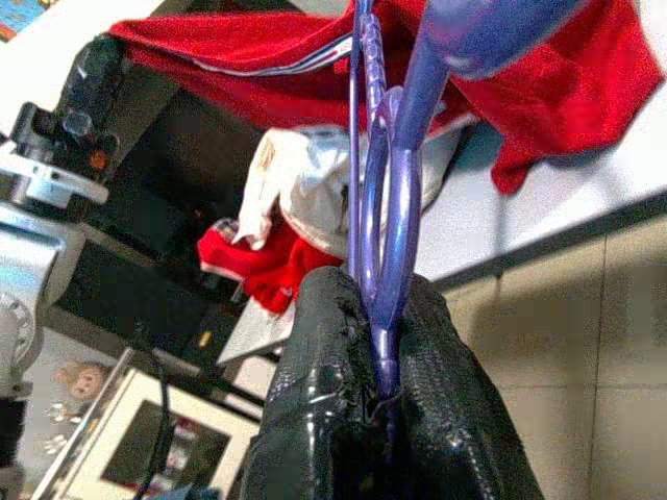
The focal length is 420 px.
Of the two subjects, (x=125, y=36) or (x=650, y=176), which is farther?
(x=125, y=36)

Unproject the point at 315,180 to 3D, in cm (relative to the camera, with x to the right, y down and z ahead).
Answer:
(-1.9, -6.4, 42.2)

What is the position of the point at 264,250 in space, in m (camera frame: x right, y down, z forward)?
(-0.101, 0.009, 0.601)

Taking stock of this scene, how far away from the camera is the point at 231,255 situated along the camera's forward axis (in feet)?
2.074

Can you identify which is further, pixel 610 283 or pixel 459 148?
pixel 610 283

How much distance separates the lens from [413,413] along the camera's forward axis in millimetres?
58

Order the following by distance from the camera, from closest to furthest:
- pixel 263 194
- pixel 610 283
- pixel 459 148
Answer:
1. pixel 459 148
2. pixel 263 194
3. pixel 610 283

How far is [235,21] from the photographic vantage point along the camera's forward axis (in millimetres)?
264

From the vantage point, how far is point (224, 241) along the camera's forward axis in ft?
2.133

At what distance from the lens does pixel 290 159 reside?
1.524 ft

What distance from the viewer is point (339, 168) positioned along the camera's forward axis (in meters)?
0.406

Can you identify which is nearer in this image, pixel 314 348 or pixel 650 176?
pixel 314 348

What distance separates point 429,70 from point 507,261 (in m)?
0.199

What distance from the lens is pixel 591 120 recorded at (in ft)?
0.698

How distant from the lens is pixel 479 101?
0.218m

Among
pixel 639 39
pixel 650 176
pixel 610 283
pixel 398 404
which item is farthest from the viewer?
pixel 610 283

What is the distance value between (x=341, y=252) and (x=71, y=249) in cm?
28.1

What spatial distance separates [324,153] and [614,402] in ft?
2.658

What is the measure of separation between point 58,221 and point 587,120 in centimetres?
32.4

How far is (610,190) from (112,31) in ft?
1.057

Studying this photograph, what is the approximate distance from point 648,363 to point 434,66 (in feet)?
3.226

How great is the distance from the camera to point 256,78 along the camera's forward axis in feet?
0.858

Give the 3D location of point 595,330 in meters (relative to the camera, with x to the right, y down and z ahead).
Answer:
(0.577, 0.192, 0.917)
